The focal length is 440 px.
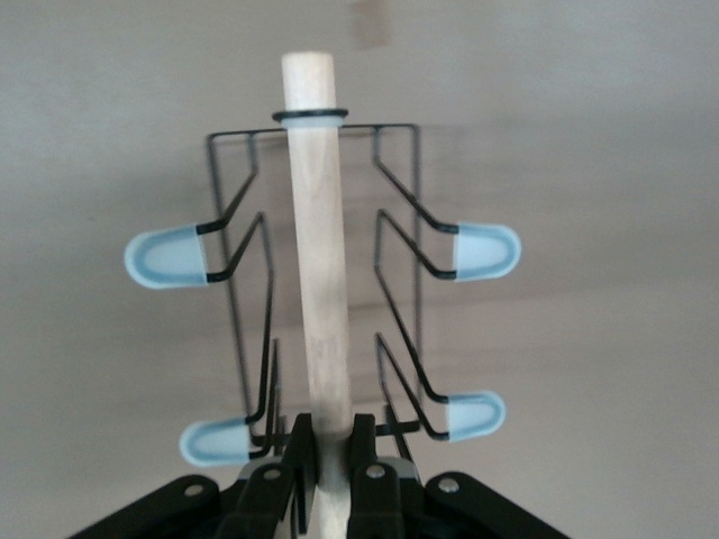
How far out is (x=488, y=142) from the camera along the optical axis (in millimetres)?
318

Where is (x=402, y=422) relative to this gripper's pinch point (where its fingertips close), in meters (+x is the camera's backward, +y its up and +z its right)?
(-0.217, -0.068, 0.045)

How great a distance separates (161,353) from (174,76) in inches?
8.69

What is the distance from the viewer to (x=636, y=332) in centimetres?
37.5

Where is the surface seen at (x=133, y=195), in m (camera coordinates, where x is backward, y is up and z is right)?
(-0.325, 0.059, -0.173)

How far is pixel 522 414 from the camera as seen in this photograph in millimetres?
402

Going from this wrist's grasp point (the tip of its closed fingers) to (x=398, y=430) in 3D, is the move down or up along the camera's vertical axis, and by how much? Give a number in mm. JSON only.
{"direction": "down", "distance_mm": 57}

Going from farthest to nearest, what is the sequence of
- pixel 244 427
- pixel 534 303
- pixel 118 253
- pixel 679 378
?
pixel 679 378
pixel 534 303
pixel 118 253
pixel 244 427

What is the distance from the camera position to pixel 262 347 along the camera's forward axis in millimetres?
371

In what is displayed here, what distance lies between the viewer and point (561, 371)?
38.7 centimetres

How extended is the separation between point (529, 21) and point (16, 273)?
42.8cm

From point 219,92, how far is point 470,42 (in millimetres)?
176

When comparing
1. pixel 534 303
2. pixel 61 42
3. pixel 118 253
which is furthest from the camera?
pixel 534 303

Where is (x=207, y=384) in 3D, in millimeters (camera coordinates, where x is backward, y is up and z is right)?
(-383, -97, -137)

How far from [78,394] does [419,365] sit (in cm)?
30.3

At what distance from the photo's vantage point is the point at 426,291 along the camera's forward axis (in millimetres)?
357

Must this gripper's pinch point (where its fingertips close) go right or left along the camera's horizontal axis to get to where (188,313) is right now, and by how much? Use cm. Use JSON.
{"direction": "left", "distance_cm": 13.4}

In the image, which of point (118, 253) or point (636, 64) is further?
point (118, 253)

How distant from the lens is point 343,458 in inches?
5.60

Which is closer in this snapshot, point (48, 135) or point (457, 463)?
point (48, 135)

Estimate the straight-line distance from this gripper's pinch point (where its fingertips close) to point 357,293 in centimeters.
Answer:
19.8

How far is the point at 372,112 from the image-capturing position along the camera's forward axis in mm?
309

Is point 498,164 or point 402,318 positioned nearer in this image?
point 498,164

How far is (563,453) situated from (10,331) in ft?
1.665

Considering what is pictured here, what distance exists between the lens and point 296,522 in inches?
4.84

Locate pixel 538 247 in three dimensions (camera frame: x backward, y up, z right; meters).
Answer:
(-0.347, 0.021, 0.140)

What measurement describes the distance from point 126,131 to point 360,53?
0.574 feet
